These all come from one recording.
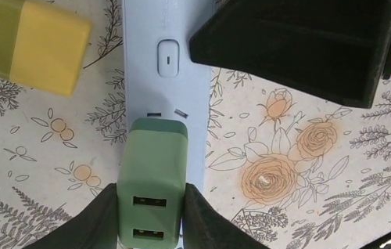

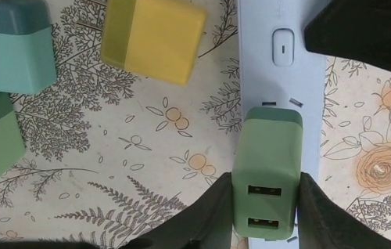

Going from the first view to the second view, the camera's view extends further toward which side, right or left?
left
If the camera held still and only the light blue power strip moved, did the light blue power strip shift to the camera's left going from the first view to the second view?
no
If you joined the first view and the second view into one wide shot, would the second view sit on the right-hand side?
no
